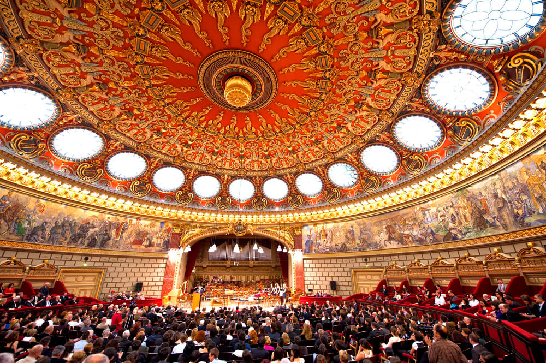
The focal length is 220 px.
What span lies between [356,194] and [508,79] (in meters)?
11.5

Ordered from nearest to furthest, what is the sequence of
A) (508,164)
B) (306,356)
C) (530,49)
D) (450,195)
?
(306,356)
(530,49)
(508,164)
(450,195)

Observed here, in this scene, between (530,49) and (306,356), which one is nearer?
(306,356)

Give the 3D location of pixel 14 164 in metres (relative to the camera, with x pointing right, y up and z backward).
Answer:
(-14.57, 0.95, -12.59)

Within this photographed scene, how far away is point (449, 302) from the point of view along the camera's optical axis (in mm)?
9562

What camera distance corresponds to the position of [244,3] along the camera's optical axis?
8.94 metres

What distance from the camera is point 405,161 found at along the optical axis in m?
15.8

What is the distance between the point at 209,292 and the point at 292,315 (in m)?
14.6

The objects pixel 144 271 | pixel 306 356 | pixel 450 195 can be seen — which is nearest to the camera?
pixel 306 356

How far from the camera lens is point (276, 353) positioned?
436 cm

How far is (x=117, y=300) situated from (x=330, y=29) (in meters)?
19.6

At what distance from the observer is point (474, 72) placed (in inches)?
395

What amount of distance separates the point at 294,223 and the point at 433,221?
11.1 meters

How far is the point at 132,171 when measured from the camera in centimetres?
1850

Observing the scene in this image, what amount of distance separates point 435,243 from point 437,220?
1.45 meters

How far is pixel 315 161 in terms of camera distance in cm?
1917

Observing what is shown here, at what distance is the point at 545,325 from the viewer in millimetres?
5547

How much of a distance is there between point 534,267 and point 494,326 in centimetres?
499

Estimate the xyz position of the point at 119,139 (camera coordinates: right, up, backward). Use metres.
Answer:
(-10.86, 2.97, -15.79)

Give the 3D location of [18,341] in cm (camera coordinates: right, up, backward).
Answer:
(-599, -378, -527)

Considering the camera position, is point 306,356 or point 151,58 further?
point 151,58

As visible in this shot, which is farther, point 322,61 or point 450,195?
point 450,195

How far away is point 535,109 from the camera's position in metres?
8.73
